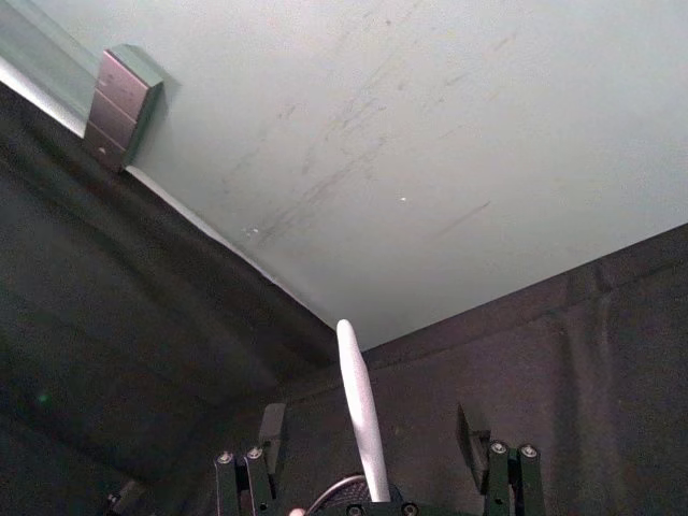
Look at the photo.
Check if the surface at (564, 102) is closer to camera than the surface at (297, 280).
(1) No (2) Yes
2
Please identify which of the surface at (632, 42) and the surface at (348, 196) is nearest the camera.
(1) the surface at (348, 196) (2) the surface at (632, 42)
2
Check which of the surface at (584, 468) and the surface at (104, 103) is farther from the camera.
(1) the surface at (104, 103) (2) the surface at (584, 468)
1
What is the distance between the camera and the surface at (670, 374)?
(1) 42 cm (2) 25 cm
2
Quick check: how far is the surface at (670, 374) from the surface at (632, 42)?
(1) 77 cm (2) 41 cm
2
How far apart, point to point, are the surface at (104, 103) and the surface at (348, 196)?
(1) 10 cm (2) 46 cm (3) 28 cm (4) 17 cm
2
